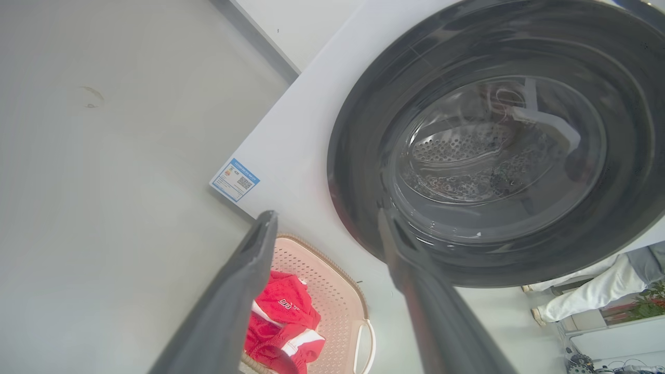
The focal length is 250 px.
Question: Determine whether the point at (183, 156) is positioned at a distance of less than 40 cm from the camera. Answer in JSON.
Answer: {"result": false}

Question: please estimate depth for the point at (79, 318)
Give it in centimeters. Answer in JSON.
Answer: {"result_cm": 35.4}

Question: what is distance between the point at (415, 16) and the point at (183, 156)
Give it in centimeters. Answer in JSON.
Answer: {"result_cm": 55.7}

Question: What's the straight distance from the point at (541, 38) over to the point at (468, 106) (centimeters)? Answer in JSON.
Answer: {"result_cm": 11.8}

Question: Would you say the point at (468, 106) is behind the point at (415, 16), depth-wise, from the camera's view? Answer in JSON.
Answer: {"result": true}

